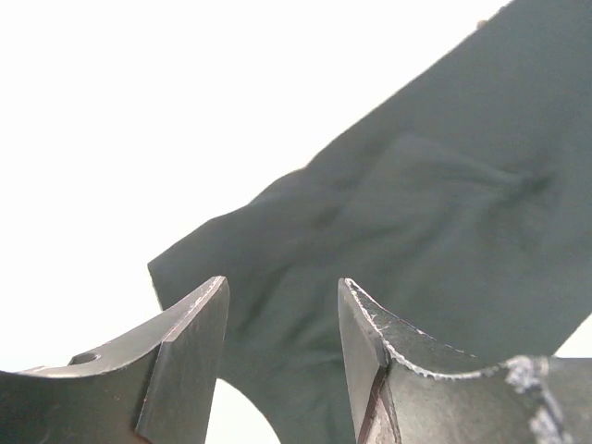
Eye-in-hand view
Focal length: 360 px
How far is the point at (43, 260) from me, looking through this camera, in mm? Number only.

225

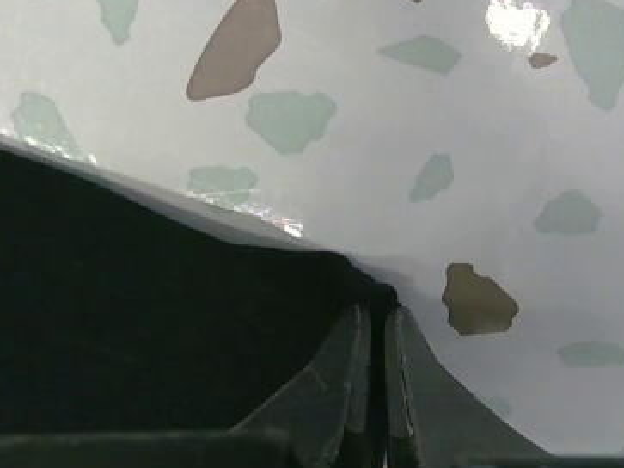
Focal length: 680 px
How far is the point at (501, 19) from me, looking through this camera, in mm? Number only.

128

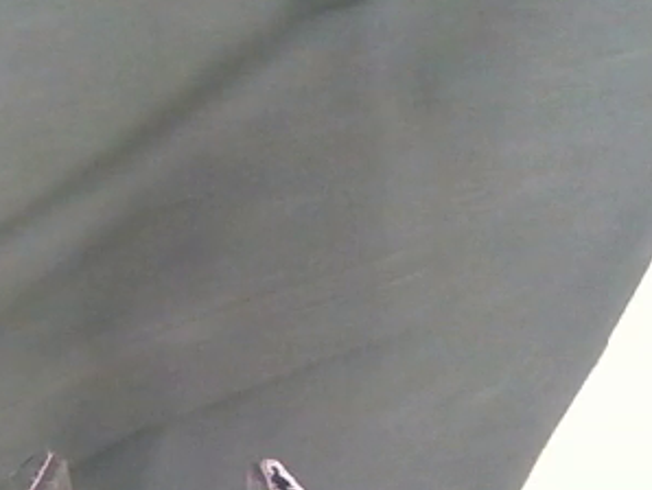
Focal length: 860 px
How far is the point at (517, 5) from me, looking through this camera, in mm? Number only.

197

